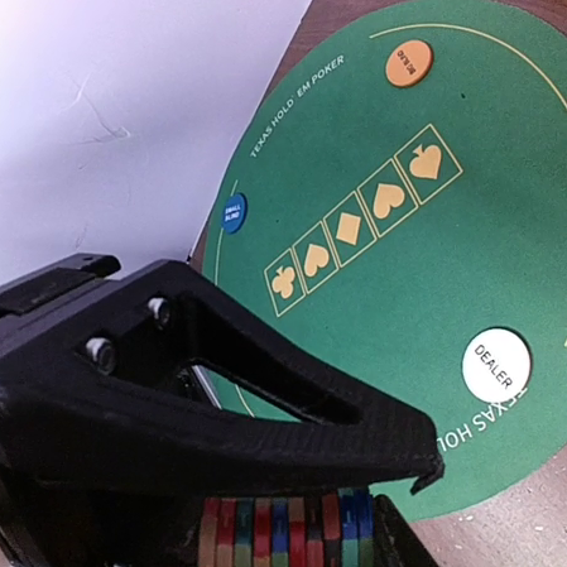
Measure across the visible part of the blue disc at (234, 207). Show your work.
Actual size ≈ 4.9 cm
Edge pixels: (232, 233), (236, 194)
Size in pixels = √((236 - 232)² + (233 - 194)²) = 39 px
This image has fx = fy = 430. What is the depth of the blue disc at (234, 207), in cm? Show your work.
Depth = focal length × actual size / size in pixels = 430 × 4.9 / 39 = 54.0 cm
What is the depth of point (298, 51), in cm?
47.7
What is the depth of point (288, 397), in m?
0.090
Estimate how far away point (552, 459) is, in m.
0.211
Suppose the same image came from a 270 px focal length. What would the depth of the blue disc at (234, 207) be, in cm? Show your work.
Depth = focal length × actual size / size in pixels = 270 × 4.9 / 39 = 33.9 cm
